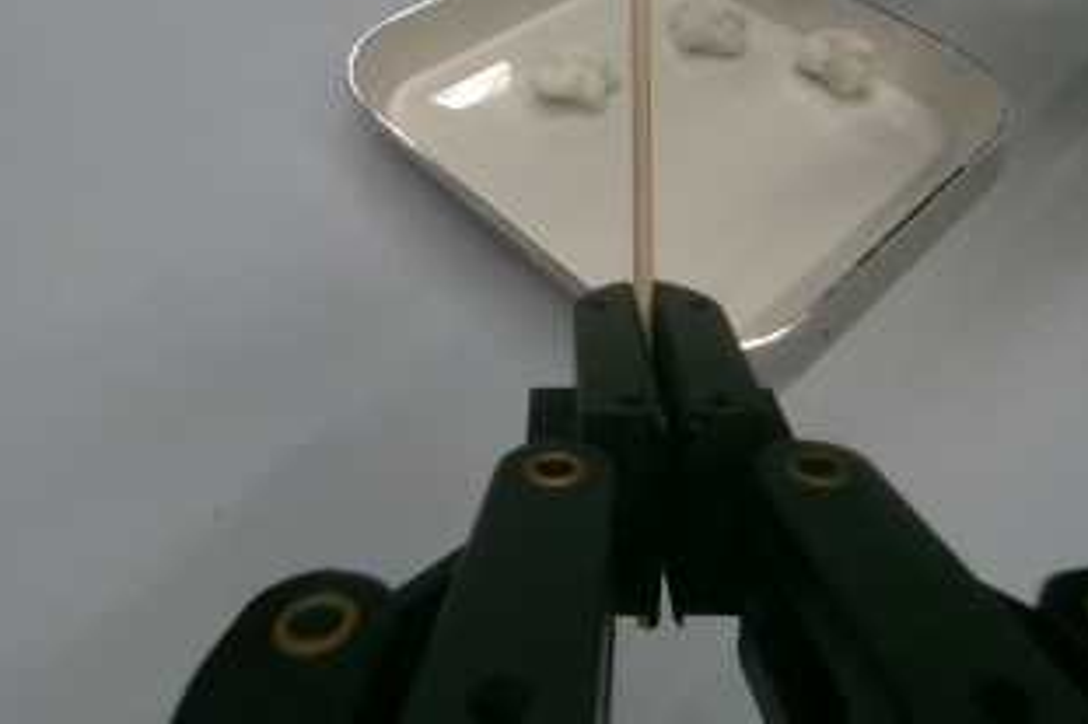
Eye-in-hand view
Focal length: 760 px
Suppose the planner flips the frame vertically. Which side, right or left, holds the white cotton tuft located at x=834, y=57?

Right.

If the photo were rotated 360 degrees, which side would the white tray located at x=802, y=173 end up on, left or right?

Right.

